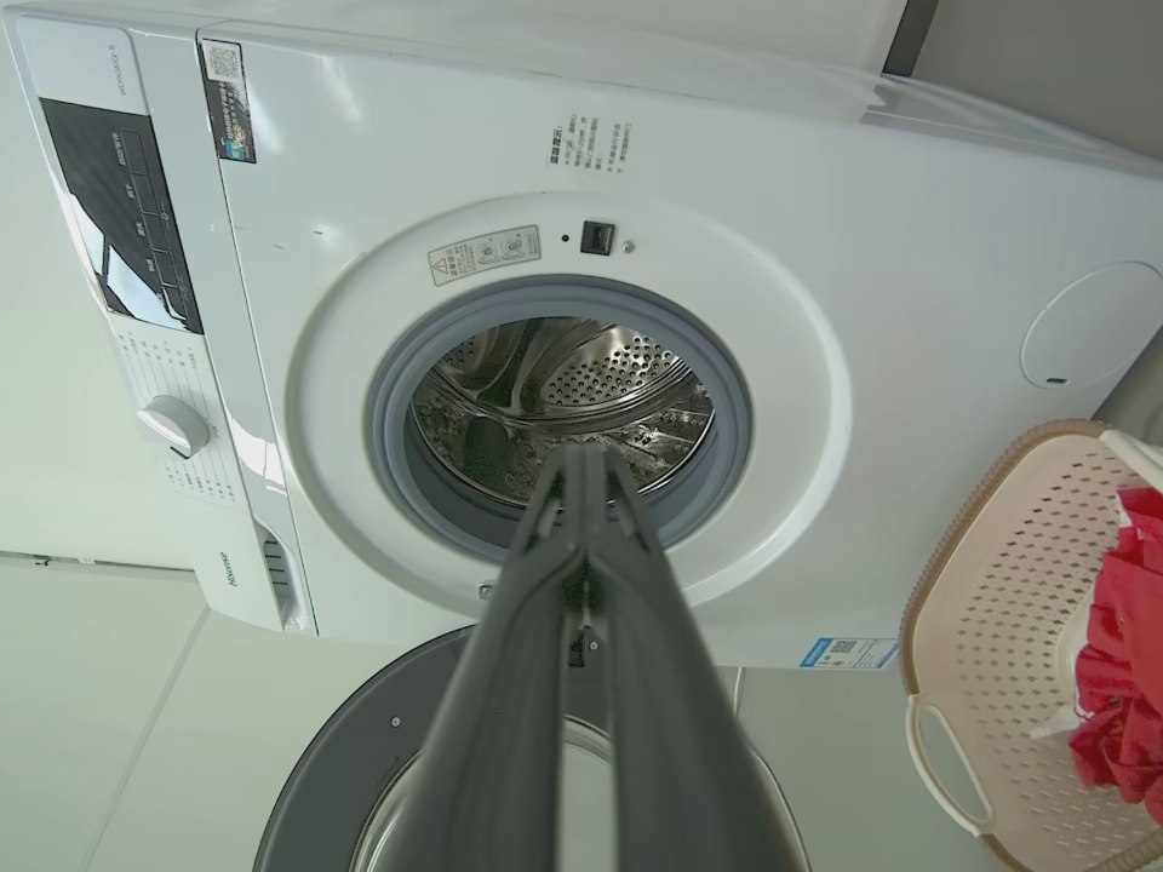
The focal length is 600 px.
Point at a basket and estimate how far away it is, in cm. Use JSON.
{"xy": [1003, 589], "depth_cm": 53.5}
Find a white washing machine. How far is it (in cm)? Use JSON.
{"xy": [476, 237], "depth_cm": 42.1}
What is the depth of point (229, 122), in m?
0.370
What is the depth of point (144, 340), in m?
0.482
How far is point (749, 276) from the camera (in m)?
0.444
